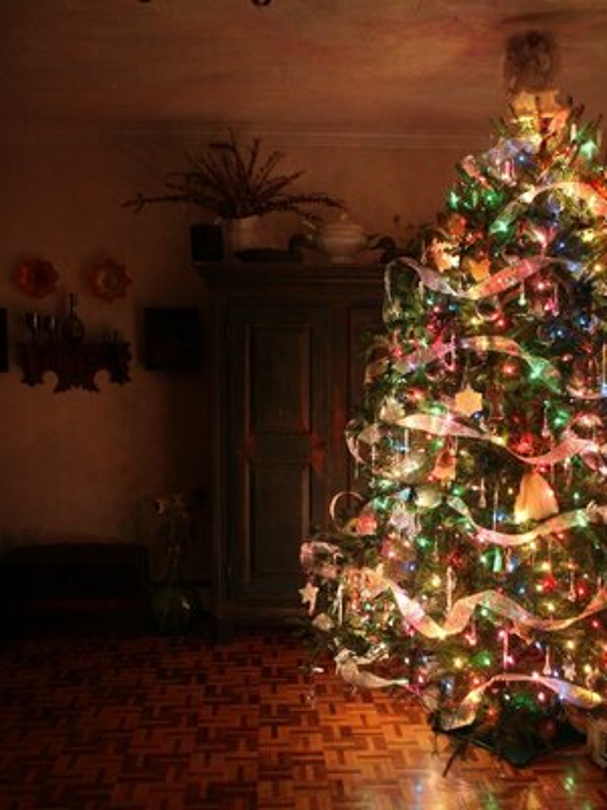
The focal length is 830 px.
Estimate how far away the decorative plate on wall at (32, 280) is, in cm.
453.5
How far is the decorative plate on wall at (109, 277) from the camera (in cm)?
455.9
